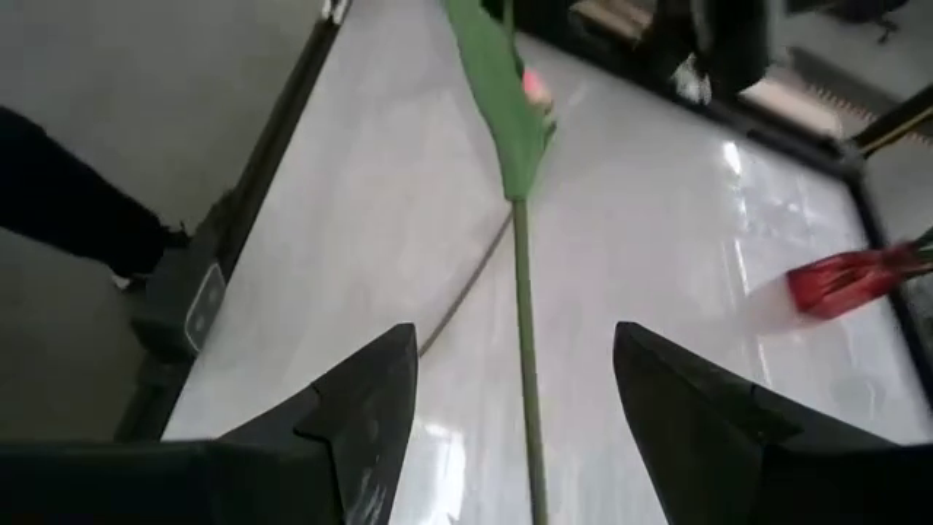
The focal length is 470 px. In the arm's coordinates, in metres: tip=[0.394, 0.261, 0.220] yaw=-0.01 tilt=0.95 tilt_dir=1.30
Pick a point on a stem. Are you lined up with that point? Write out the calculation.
Stem: pixel (526, 350)
Going straight down, the gripper lands at: (367, 473)
Offset right in the picture ~ 0.108 m
Offset up in the picture ~ 0.090 m
Picture right, in the arm's axes = (cos(yaw), sin(yaw)) = (cos(-0.01), sin(-0.01)) = (1.000, -0.010)
Picture up, in the arm's axes = (-sin(yaw), cos(yaw)) = (0.010, 1.000)
Move = offset right * picture right + offset up * picture up = 0.108 * (1.000, -0.010) + 0.090 * (0.010, 1.000) = (0.109, 0.089) m
New position = tip + move = (0.394, 0.261) + (0.109, 0.089) = (0.503, 0.350) m
Length of the move = sqrt(0.109**2 + 0.089**2) = 0.141 m
Lined up (within 0.02 m)? 0.141 >= 0.02, so no
